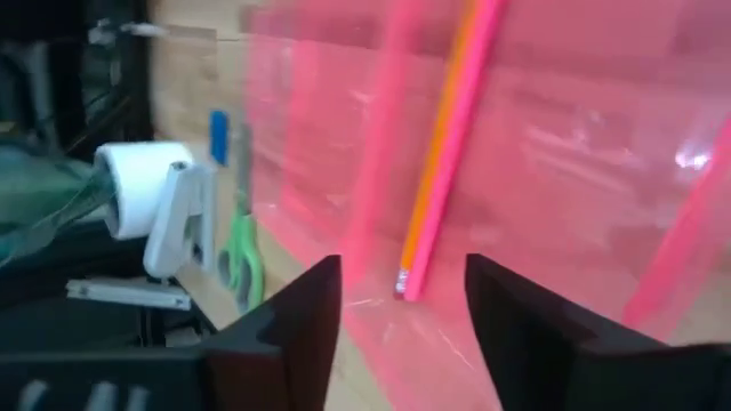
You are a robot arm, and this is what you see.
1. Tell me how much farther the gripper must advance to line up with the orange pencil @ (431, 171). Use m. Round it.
Approx. 0.07 m.
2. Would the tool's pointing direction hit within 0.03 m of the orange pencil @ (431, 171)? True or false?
True.
